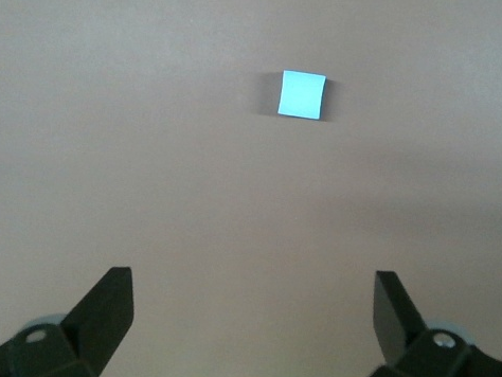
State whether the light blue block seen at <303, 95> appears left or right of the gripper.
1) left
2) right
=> 2
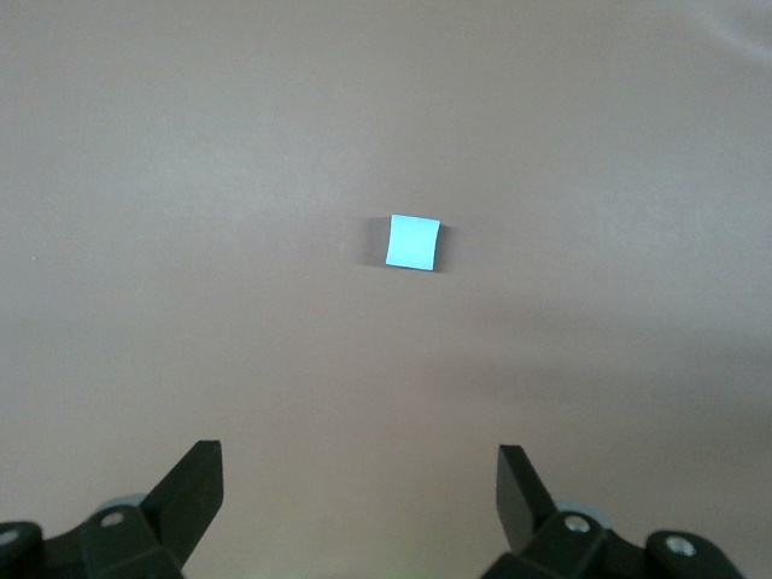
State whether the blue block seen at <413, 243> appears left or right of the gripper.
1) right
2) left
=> 1
